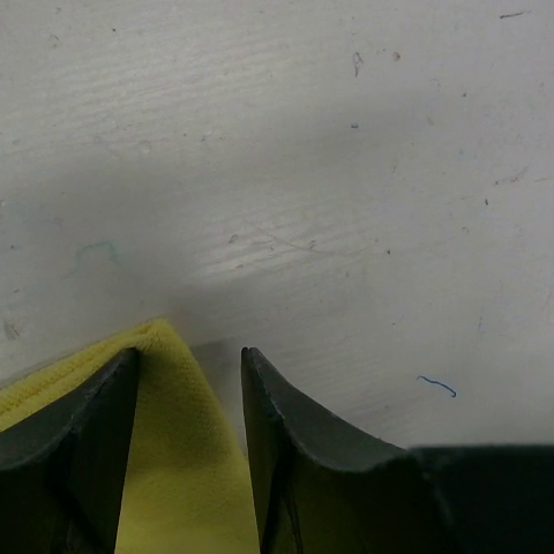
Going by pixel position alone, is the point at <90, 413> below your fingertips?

Yes.

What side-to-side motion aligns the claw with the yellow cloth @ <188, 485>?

0.2 cm left.

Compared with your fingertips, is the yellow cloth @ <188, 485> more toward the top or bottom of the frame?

Bottom.

